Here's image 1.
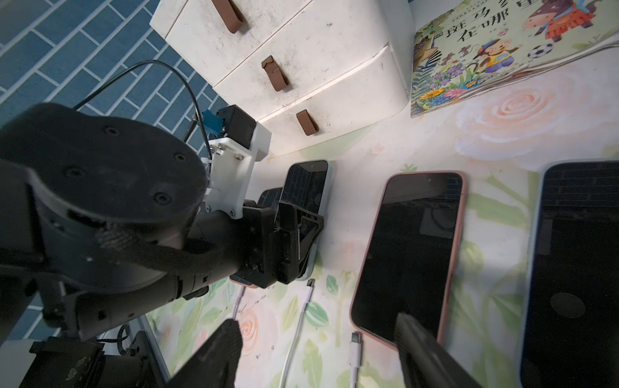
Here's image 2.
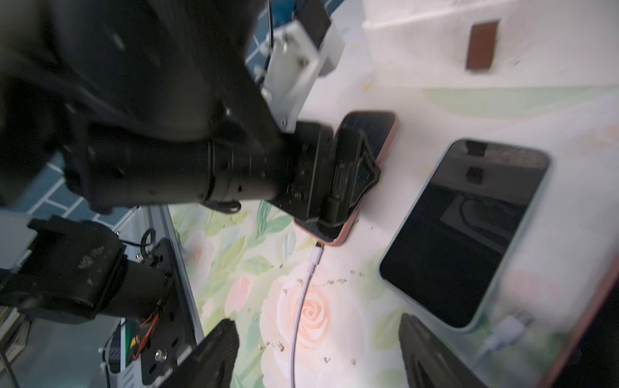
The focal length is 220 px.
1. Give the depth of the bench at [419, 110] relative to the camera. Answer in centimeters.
Estimated at 25.9 cm.
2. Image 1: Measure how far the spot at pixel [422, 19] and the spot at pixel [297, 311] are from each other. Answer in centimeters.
Around 46.2 cm.
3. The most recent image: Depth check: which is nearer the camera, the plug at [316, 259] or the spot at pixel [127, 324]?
That would be the plug at [316, 259].
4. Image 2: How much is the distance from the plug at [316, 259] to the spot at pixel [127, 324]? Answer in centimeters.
Best guess: 31.0 cm.
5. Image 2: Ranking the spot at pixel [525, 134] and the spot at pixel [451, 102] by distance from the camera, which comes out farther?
Looks like the spot at pixel [451, 102].
